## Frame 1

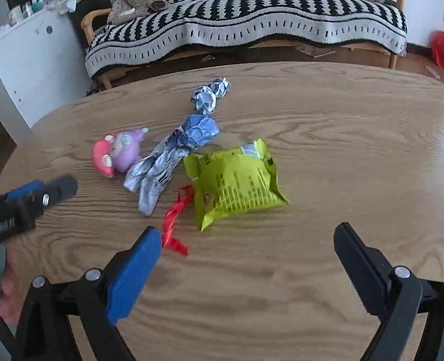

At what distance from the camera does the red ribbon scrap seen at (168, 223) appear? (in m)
0.202 m
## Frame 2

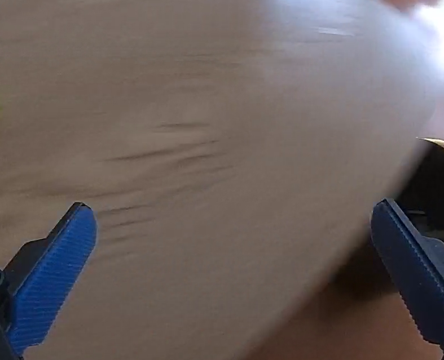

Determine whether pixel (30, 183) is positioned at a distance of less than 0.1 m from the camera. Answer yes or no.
no
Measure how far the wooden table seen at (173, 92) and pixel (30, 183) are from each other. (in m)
0.130 m
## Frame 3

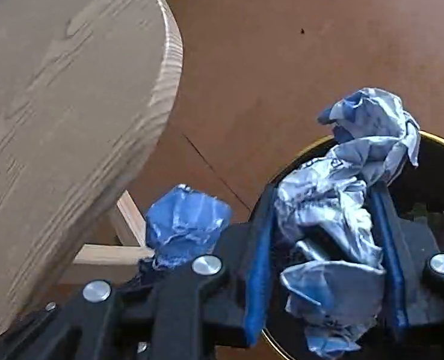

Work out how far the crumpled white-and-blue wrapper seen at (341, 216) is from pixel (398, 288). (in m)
0.030 m
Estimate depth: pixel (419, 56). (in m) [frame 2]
0.326 m
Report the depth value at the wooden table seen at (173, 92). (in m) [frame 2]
0.265 m
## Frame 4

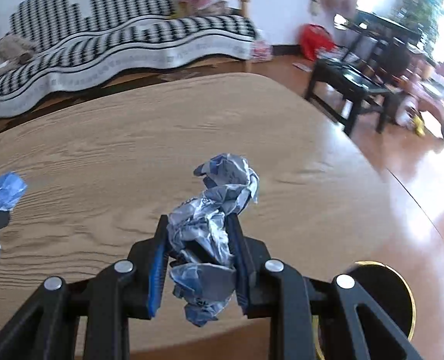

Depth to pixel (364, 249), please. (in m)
0.237 m
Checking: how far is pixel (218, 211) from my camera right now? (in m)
0.111 m
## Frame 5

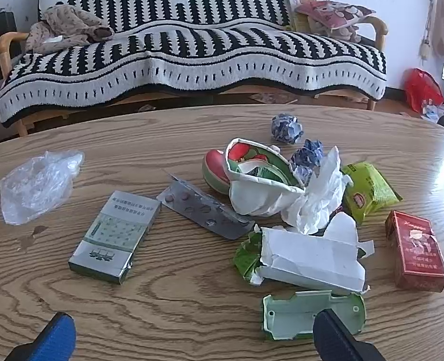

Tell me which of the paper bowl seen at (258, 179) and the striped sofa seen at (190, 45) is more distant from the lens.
the striped sofa
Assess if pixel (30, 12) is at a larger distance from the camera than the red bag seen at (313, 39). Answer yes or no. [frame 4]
no
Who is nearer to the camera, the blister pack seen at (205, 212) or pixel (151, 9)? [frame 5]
the blister pack seen at (205, 212)
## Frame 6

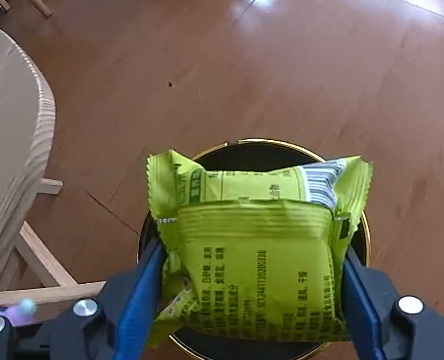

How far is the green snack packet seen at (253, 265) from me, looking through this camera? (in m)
0.095 m
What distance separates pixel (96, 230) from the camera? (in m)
0.694 m
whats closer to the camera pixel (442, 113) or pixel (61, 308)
pixel (61, 308)
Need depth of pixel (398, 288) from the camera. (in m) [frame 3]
0.071 m
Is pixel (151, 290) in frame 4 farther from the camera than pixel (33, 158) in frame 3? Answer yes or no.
no
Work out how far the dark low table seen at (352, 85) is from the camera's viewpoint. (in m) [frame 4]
0.975 m
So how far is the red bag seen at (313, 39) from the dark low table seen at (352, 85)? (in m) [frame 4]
1.275 m
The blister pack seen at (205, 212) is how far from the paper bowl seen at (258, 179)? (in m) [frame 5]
0.086 m
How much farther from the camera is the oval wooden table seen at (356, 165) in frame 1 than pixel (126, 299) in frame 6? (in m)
0.131 m
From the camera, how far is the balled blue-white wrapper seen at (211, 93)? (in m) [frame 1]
0.283 m
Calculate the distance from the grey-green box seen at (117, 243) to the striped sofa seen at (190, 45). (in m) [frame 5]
0.951 m
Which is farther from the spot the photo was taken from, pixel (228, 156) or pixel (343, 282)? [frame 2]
pixel (343, 282)
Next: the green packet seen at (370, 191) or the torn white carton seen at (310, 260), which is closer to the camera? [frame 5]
the torn white carton
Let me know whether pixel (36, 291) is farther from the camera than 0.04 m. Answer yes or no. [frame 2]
yes
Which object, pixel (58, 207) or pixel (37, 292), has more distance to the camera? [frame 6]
pixel (58, 207)
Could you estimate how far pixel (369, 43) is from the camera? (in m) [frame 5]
1.241 m
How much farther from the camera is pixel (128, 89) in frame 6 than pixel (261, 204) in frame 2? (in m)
0.585 m
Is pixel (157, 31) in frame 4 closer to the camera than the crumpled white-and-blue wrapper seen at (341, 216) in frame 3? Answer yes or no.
no
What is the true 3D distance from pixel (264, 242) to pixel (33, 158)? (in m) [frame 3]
0.216 m
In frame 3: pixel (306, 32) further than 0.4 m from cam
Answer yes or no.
yes
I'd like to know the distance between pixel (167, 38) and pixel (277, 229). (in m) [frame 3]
0.155 m
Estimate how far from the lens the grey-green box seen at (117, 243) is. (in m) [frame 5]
0.258 m
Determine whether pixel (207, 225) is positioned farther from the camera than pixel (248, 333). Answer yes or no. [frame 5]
yes
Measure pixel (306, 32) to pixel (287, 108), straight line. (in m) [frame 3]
0.179 m
